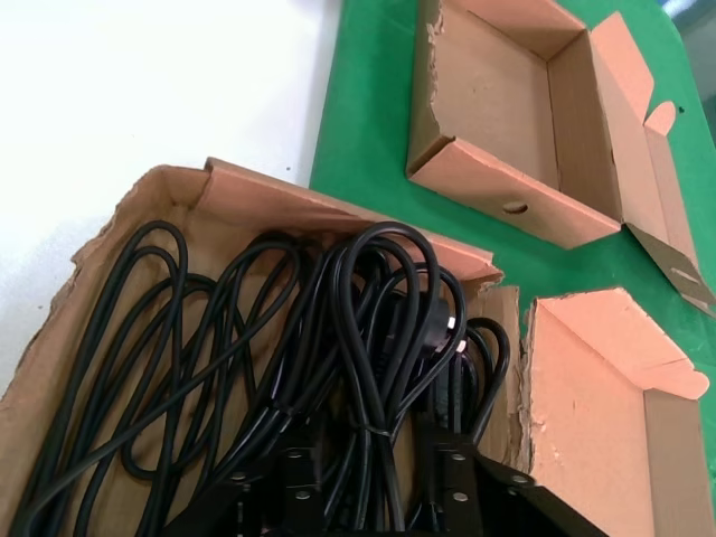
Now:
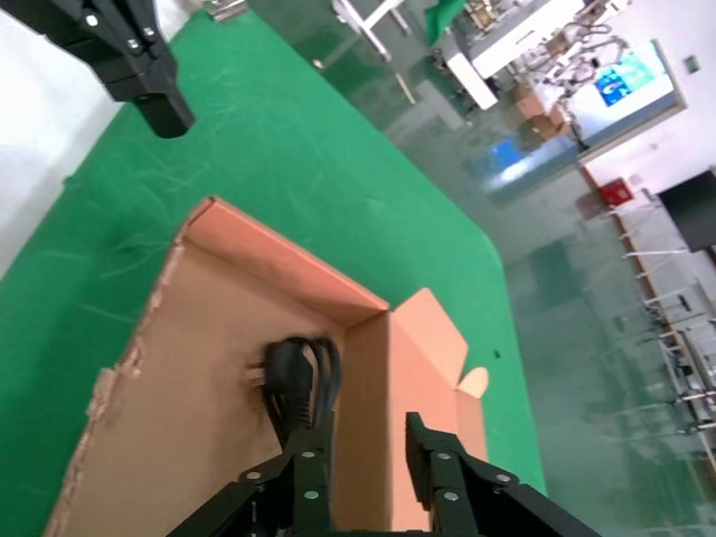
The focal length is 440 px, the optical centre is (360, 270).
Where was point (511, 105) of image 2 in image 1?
out of view
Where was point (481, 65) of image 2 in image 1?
out of view
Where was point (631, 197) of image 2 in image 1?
out of view
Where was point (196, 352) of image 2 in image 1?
[453, 56]
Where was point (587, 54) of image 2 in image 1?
out of view
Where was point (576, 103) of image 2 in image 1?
out of view
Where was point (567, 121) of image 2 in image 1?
out of view
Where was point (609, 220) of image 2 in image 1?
out of view
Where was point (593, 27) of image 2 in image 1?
out of view
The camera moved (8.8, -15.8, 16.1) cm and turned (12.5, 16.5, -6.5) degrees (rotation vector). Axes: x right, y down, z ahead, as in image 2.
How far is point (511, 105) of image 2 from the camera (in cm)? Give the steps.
In image 1: out of view, so can't triangulate
Depth by eye ~ 524.1 cm
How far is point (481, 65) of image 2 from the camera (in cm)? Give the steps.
In image 1: out of view, so can't triangulate
Depth by eye ~ 375.2 cm
